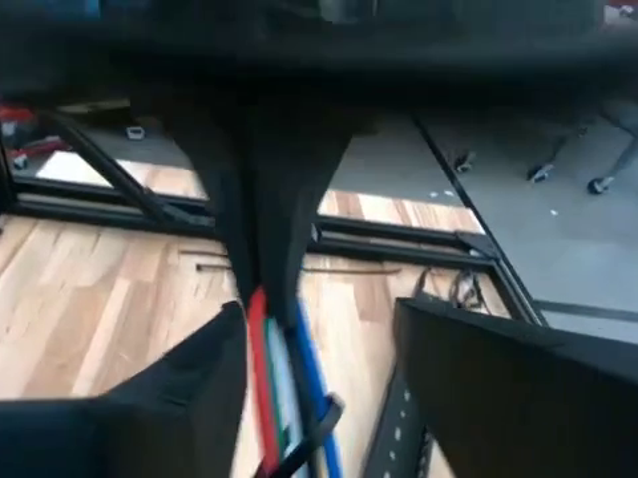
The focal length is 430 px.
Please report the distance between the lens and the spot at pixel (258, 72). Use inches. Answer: Around 4.9 inches.
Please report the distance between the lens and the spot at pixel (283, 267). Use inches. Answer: Around 5.4 inches.
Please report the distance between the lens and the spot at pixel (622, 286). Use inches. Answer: Around 91.9 inches.
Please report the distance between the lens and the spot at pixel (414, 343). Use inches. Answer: Around 4.1 inches.
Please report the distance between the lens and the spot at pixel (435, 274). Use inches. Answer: Around 26.3 inches.
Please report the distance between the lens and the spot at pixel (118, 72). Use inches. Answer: Around 5.3 inches.
